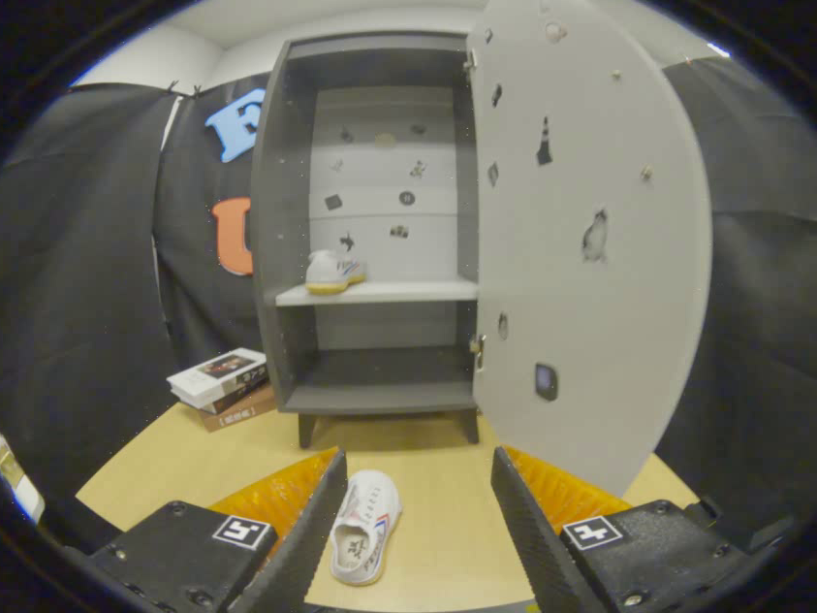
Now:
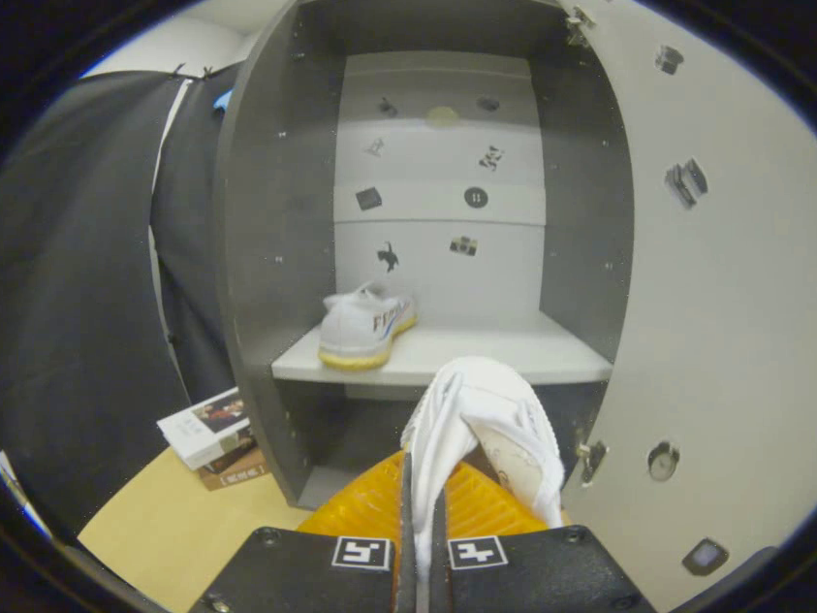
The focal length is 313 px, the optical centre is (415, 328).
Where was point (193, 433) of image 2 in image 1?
[199, 381]
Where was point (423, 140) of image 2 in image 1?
[370, 159]
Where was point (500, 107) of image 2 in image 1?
[427, 130]
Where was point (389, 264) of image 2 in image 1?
[348, 246]
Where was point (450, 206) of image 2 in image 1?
[389, 205]
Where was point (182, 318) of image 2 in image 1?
[179, 304]
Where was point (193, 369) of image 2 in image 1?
[185, 348]
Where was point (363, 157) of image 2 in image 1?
[329, 173]
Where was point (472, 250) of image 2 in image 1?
[405, 234]
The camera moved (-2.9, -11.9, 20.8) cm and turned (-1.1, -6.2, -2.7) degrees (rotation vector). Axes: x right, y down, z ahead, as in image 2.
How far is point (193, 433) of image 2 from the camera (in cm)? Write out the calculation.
In image 1: (199, 381)
Lens distortion: too large to triangulate
Depth by eye ≈ 43.6 cm
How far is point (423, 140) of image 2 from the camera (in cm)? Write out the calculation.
In image 1: (370, 159)
Lens distortion: too large to triangulate
Depth by eye ≈ 43.0 cm
